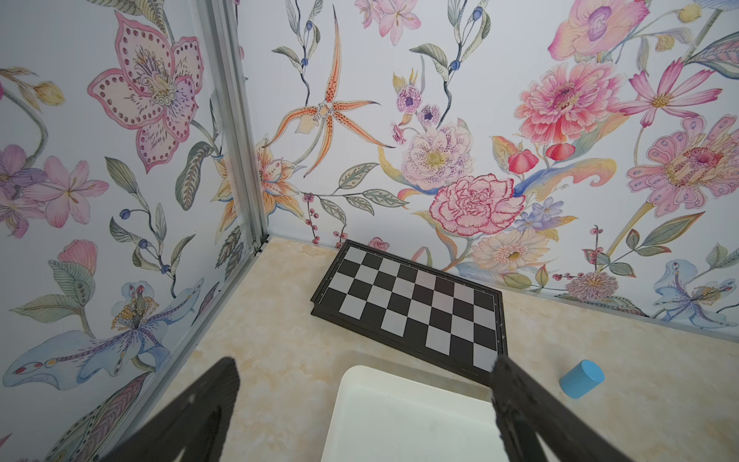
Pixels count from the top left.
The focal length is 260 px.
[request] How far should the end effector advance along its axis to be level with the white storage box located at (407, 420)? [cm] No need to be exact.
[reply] Roughly 14 cm ahead of the tips.
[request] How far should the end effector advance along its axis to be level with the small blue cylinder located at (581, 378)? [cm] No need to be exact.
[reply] Roughly 18 cm ahead of the tips.
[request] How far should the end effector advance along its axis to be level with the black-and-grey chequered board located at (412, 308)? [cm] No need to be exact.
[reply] Roughly 27 cm ahead of the tips.
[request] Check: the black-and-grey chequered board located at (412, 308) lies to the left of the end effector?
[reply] nope
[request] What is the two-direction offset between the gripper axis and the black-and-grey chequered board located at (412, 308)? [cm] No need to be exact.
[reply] The gripper should go 8 cm right and 23 cm down.
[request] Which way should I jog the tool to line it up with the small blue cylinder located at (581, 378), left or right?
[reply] Easy: right.
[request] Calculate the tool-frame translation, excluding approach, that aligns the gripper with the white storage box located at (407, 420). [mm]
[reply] The alignment correction needed for the white storage box located at (407, 420) in the gripper's own frame is 54 mm right and 284 mm down.
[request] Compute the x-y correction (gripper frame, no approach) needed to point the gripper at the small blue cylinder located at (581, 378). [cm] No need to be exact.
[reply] The sideways and vertical offset from the gripper's axis to the small blue cylinder located at (581, 378) is 31 cm right and 26 cm down.
